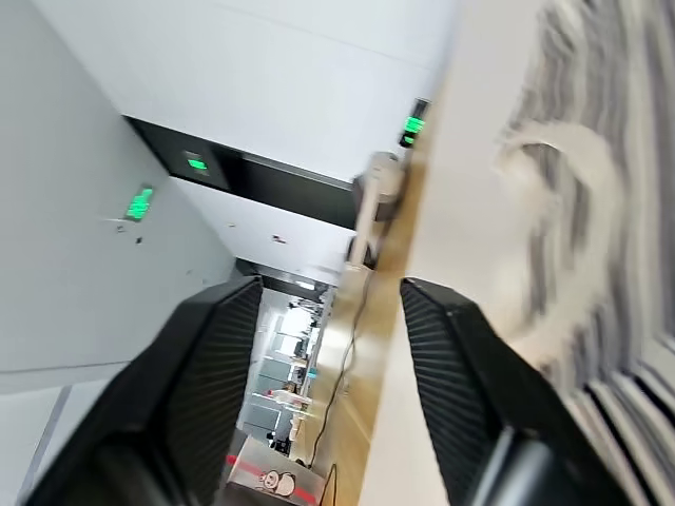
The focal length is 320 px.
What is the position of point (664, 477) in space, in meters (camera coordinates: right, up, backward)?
(0.115, -0.073, -0.108)

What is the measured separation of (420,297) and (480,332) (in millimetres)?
21

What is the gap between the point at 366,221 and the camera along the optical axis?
2.161 feet

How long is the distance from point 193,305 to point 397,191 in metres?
0.62

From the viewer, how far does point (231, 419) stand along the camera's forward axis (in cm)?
7.8

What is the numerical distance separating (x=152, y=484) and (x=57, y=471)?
1.6 cm

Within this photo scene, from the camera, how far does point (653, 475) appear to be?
0.367ft

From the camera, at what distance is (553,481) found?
0.05 m

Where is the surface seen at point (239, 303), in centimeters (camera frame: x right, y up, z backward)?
(-2.6, -0.9, -8.2)

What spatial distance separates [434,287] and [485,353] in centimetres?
2.8

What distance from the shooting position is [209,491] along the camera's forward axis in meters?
0.07

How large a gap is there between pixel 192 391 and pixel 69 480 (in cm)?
2.2

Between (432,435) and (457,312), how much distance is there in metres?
0.03

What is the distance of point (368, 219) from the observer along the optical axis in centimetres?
65.7

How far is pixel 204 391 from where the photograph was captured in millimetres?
66

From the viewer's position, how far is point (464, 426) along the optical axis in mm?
63

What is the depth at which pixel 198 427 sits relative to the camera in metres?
0.07

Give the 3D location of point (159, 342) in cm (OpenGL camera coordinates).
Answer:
(-3.6, -1.5, -6.5)
